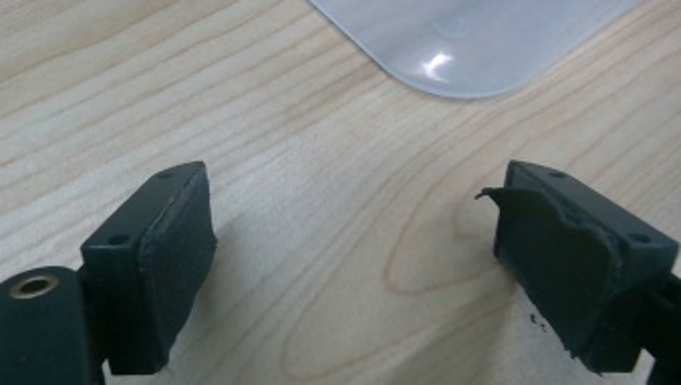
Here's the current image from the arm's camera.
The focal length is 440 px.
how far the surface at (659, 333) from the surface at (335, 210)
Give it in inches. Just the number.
3
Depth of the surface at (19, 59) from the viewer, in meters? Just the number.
0.13
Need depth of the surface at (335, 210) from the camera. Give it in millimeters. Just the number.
112
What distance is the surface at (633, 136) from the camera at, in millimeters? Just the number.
127
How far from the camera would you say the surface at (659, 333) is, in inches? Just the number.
3
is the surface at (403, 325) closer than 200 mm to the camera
Yes
